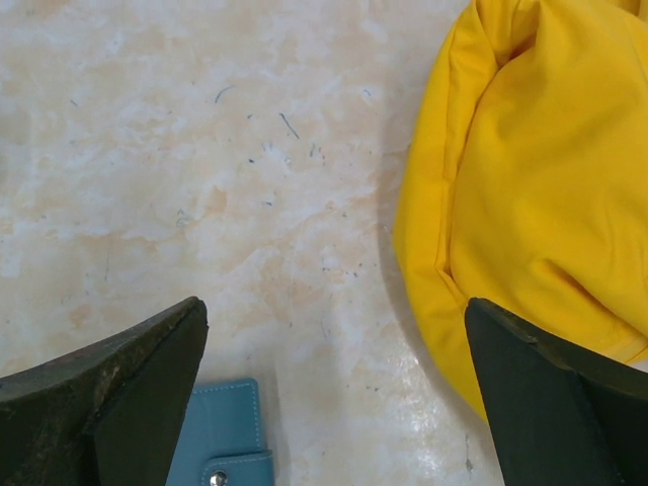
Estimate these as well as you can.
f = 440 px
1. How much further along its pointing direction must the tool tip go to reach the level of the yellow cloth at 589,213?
78 mm.
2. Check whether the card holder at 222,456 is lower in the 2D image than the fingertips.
Yes.
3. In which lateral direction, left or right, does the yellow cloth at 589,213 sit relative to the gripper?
Right.
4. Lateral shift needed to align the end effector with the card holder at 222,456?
Left: 69 mm.
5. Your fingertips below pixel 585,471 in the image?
No.
